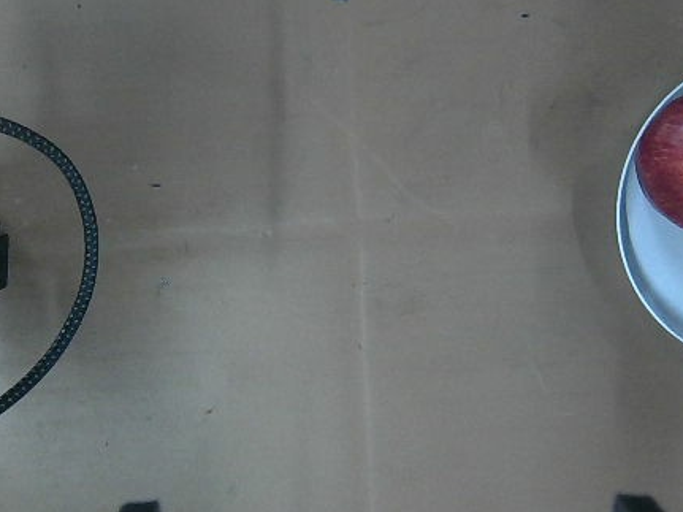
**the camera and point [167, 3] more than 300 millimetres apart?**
Yes

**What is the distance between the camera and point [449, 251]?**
Maybe 43.9 centimetres.

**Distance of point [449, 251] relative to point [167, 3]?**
Close to 22.0 centimetres.

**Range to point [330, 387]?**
Roughly 44.6 centimetres from the viewpoint.

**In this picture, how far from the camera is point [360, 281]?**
Around 44.0 centimetres.

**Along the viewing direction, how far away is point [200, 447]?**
Estimated at 44.9 centimetres.

